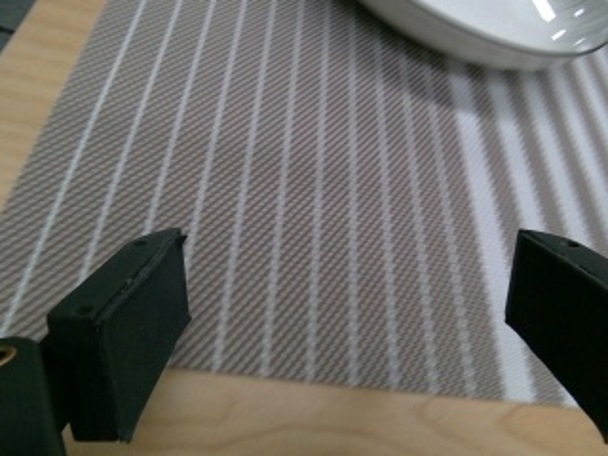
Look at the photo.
**Question:** What distance is the surface at x=551, y=215 from the camera at, in m? Format: JSON
**Answer:** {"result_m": 0.171}

**Question:** Of the surface at x=510, y=23 and the surface at x=240, y=371, which sits deeper in the scene? Format: JSON
**Answer:** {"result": "surface at x=510, y=23"}

**Question:** The surface at x=333, y=219 to the surface at x=4, y=333, how far, in m? Format: JSON
**Answer:** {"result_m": 0.096}

**Question:** distance camera the surface at x=447, y=342
Report lengths in m. Format: JSON
**Answer:** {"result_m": 0.130}

**Question:** Is the surface at x=4, y=333 or the surface at x=333, y=219 the nearer one? Format: JSON
**Answer:** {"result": "surface at x=4, y=333"}

**Question:** If you stretched a string from the surface at x=240, y=371 straight to the surface at x=510, y=23, how long would it be, in m? Format: JSON
**Answer:** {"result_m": 0.248}

**Question:** Taking depth into account, what's the distance between the surface at x=551, y=215 and the surface at x=447, y=342, in m? Format: JSON
**Answer:** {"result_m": 0.083}

